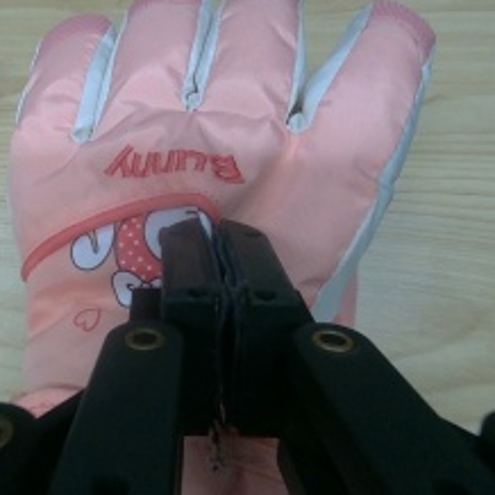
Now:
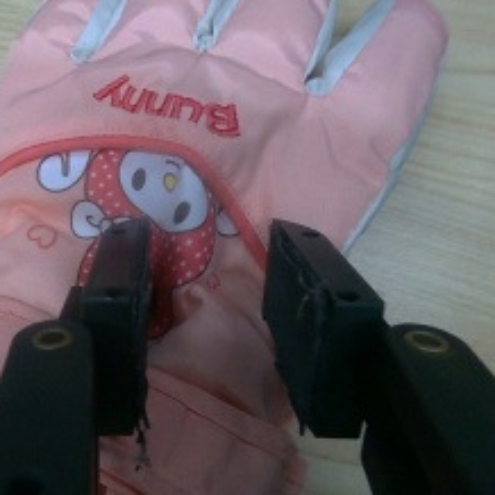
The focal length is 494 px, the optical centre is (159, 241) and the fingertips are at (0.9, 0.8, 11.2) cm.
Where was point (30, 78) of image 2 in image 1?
[41, 167]
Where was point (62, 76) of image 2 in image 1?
[70, 159]
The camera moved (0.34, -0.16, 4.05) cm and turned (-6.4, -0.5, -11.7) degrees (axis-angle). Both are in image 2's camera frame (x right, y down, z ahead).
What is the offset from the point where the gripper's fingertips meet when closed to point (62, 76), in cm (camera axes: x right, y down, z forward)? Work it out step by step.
In image 1: (70, 159)
Lens distortion: small
With the camera's turn undone = (70, 159) rotated by (6.4, 0.5, 11.7) degrees = (97, 85)
Parallax in x = 97 - 62 = 35 px
Pixels from centre = 97 - 159 = -62 px
Depth = (focal length × move right - pixels from centre × move ahead) / parallax = (494 × 0.34 - (-62) × 4.05) / 35 = (167.96 - (-251.1)) / 35 = 419.06 / 35 = 12.0 cm
Right of the camera = (x - centre x) × depth / focal length = (62 - 159) × 12.0 / 494 = -2.4 cm
Down from the camera = (y - centre y) × depth / focal length = (76 - 241) × 12.0 / 494 = -4.0 cm
From the fingertips = (right, down, depth) - fingertips = (-2.4, -4.0, 12.0) - (0.9, 0.8, 11.2) = (-3.3, -4.8, 0.8) cm
Is that point where the fingertips would close? no
